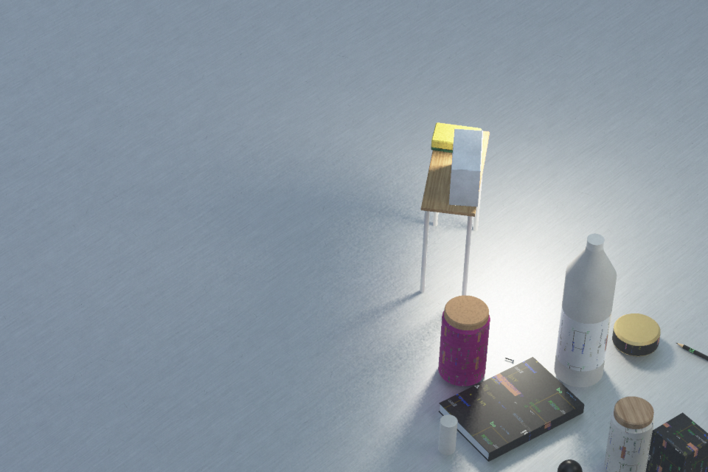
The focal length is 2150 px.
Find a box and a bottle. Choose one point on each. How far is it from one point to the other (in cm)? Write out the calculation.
Box: at (466, 167), depth ~ 379.9 cm
Bottle: at (585, 316), depth ~ 371.2 cm
Difference in the image plane ~ 32.8 cm
Depth difference = 379.9 - 371.2 = 8.7 cm
Straight-line distance = sqrt(difference in the image plane**2 + depth difference**2) = sqrt(32.8**2 + 8.7**2) = 33.9 cm
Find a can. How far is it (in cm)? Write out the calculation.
Position in the image: (636, 335)
Edge pixels: (613, 330), (658, 338)
Apparent span = sqrt((658 - 613)**2 + (338 - 330)**2) = 46 px
Actual span ~ 8.3 cm
Depth = focal length * actual span / apparent span = 2150 * 8.3 / 46 = 387.9 cm
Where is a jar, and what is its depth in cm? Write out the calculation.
Position in the image: (629, 435)
Edge pixels: (608, 432), (651, 438)
Apparent span = sqrt((651 - 608)**2 + (438 - 432)**2) = 43 px
Actual span ~ 7.1 cm
Depth = focal length * actual span / apparent span = 2150 * 7.1 / 43 = 355.0 cm
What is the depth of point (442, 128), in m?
3.978
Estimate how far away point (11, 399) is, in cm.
376.6
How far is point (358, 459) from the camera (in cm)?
367.9
